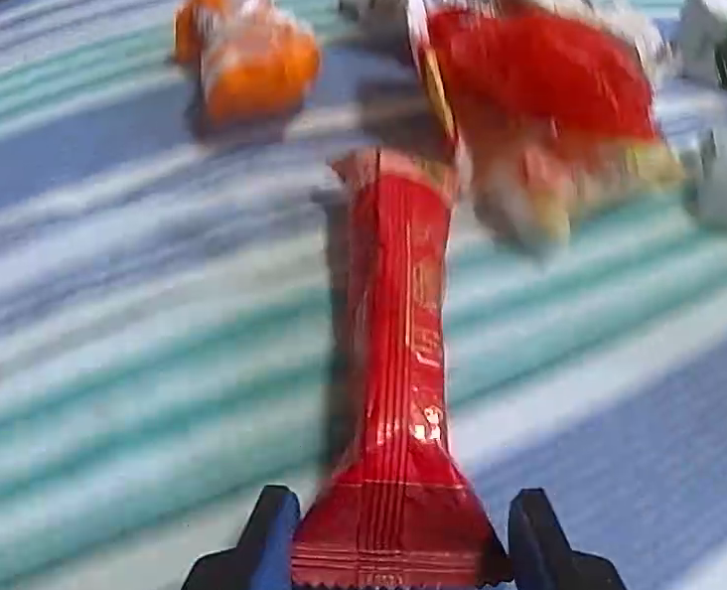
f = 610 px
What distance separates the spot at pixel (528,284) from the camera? That's 7.2 in.
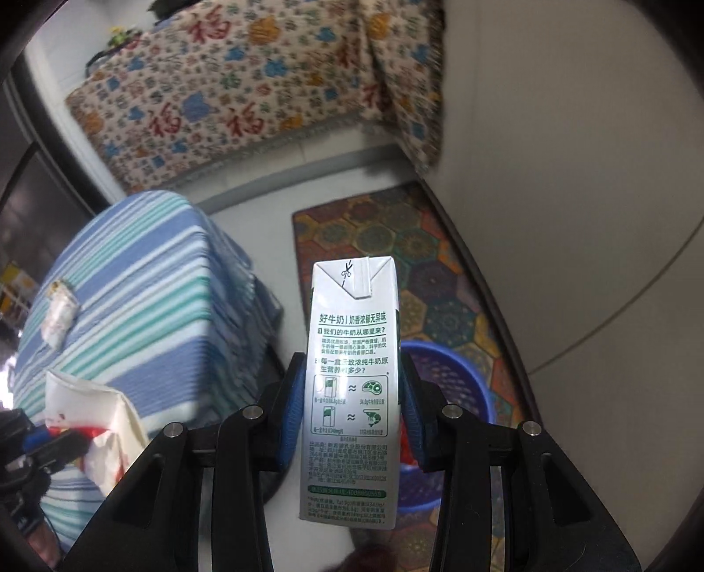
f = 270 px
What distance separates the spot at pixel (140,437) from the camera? That's 5.8 in.
